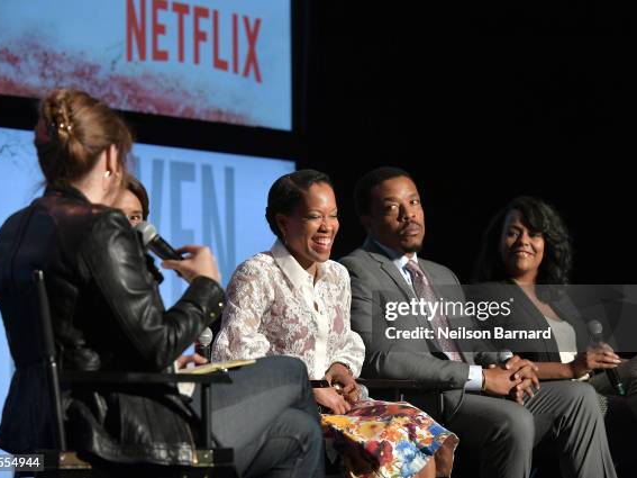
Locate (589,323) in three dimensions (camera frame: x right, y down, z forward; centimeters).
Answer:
(106, 33, 859)

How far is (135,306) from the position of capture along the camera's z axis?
4.73m

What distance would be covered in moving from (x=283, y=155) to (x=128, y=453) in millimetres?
6650

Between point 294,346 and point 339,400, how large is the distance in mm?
317

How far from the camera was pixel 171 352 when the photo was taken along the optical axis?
485cm

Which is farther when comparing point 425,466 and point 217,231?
point 217,231

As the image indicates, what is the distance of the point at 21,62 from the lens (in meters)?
9.98

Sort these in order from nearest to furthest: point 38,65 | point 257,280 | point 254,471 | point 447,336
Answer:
point 254,471 < point 257,280 < point 447,336 < point 38,65

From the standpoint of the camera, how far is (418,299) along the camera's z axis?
8.21 meters

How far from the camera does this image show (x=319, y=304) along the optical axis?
23.7 feet

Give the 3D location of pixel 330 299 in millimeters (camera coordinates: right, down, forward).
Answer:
(41, 203, 7336)

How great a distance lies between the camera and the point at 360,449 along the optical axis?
640 centimetres

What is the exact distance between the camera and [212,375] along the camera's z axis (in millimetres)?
4948

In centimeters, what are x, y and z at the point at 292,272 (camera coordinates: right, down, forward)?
(-8, 11, 716)

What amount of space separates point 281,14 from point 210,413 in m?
6.67

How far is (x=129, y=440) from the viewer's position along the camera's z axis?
4.72 m

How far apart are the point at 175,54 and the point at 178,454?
6188 millimetres

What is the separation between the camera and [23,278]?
191 inches

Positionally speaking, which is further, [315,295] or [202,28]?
[202,28]

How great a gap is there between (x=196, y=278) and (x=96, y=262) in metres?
0.54

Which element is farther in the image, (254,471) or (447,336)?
(447,336)

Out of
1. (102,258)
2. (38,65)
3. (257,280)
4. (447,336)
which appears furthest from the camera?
(38,65)

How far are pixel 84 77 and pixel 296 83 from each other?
1.58 meters
